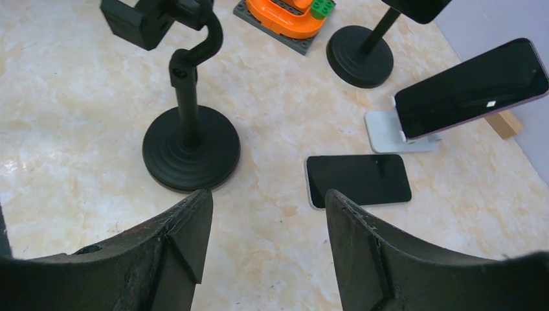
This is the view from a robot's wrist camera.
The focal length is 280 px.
[INFO] point (40, 81) to the small wooden block at (504, 123) dist: 671 millimetres
[INFO] the small wooden block at (504, 123) camera depth: 457 millimetres
[INFO] distance camera to point (30, 45): 341 millimetres
[INFO] line length point (393, 193) to point (192, 262): 329 millimetres
